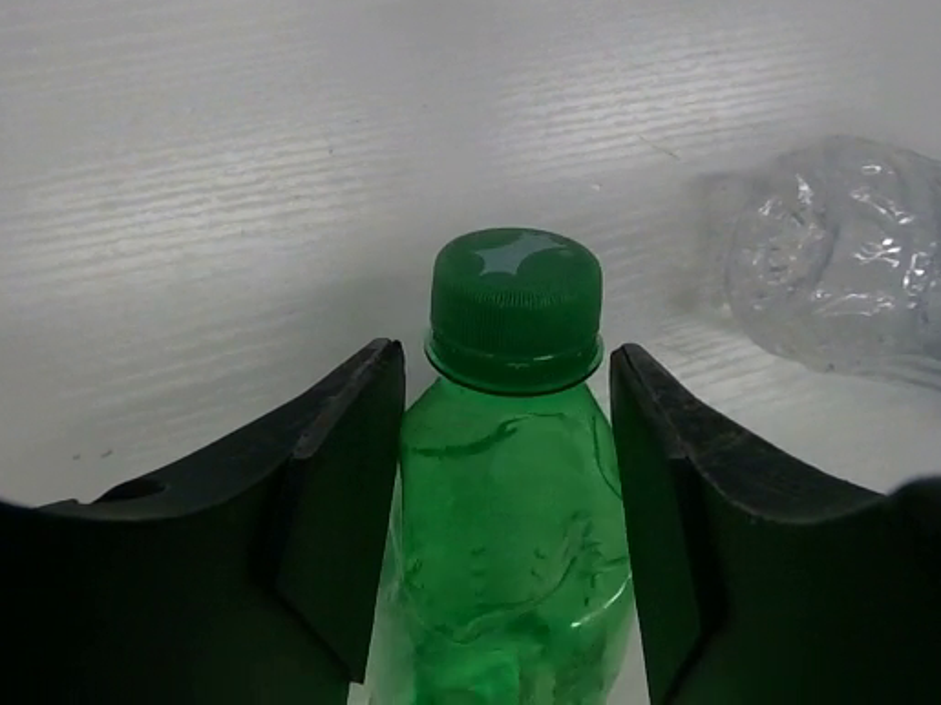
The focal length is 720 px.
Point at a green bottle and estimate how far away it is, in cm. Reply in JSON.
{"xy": [507, 605], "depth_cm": 12.5}
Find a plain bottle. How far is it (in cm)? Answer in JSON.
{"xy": [885, 262], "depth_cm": 17.5}
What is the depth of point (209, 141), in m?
0.19
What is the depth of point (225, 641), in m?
0.07
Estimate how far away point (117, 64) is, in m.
0.18
